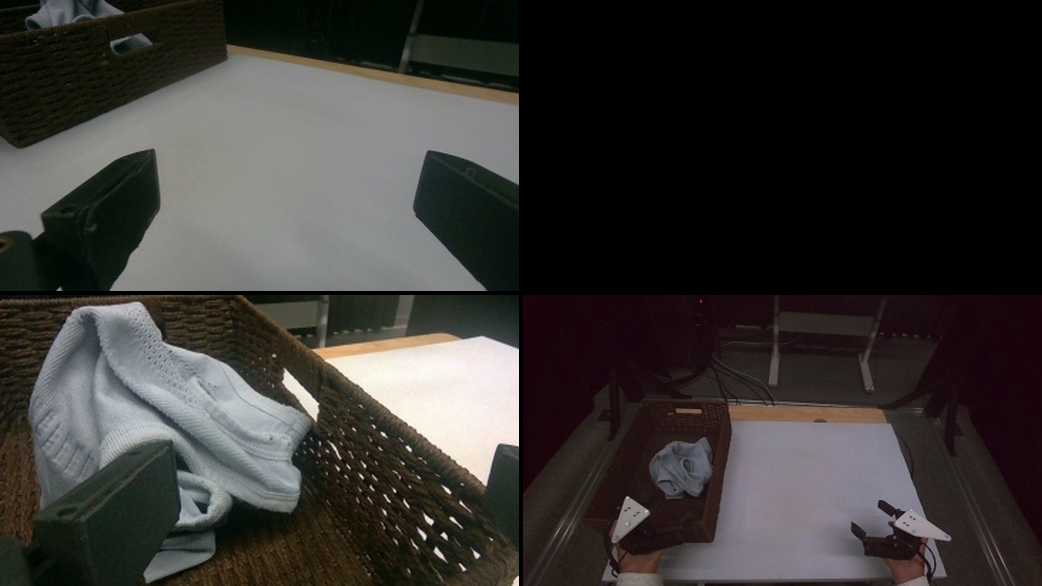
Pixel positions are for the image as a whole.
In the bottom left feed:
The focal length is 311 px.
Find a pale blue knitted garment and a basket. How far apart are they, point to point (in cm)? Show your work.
Pale blue knitted garment: pixel (164, 420), depth ≈ 15.5 cm
Basket: pixel (398, 484), depth ≈ 16.2 cm
Difference across the image ≈ 12.4 cm
Depth difference = 16.2 − 15.5 = 0.7 cm
Total distance = √(difference across the image² + depth difference²) = √(12.4² + 0.7²) = 12.4 cm
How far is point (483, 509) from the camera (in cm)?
11.9
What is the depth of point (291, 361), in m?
0.248
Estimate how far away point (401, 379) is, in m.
0.474
